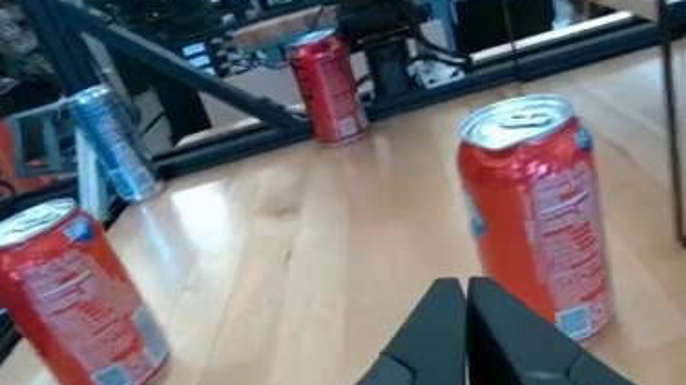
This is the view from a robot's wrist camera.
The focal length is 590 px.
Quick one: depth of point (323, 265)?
458 millimeters
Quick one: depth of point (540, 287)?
272 millimeters
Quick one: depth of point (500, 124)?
268 millimeters
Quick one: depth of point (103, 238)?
367 millimeters
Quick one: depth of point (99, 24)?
702 millimeters
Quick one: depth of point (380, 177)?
575 millimeters
